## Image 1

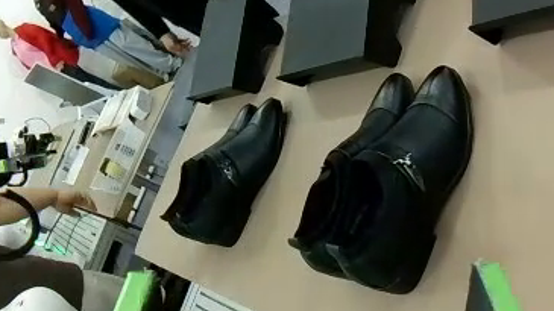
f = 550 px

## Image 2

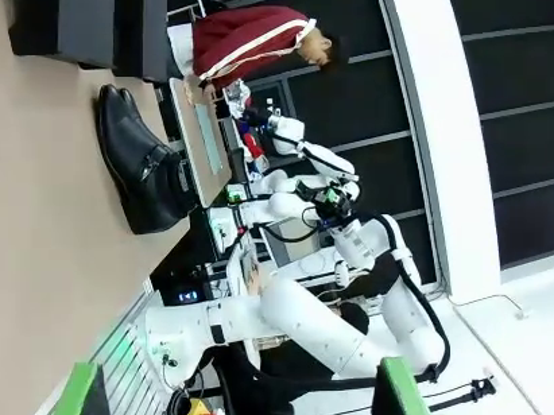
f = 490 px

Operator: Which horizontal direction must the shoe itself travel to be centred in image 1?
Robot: Left
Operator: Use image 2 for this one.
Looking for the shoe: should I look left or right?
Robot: Left
